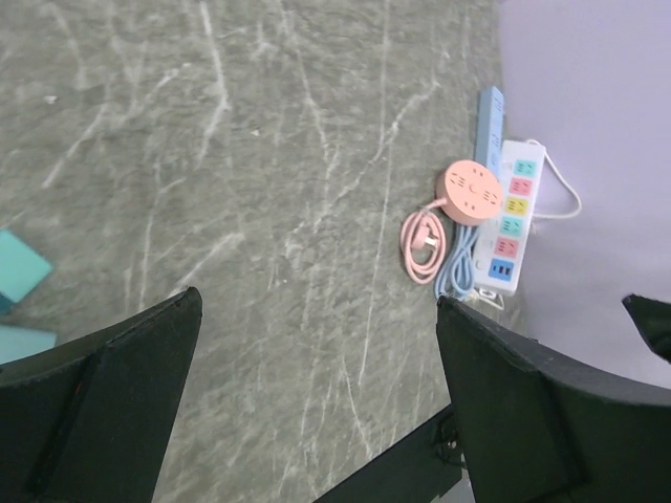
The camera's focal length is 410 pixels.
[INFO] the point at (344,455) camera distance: 49.5cm
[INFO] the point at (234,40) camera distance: 41.0cm
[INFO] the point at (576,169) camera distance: 77.1cm
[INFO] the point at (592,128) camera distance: 73.9cm
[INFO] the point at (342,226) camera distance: 50.3cm
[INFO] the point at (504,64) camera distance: 82.5cm
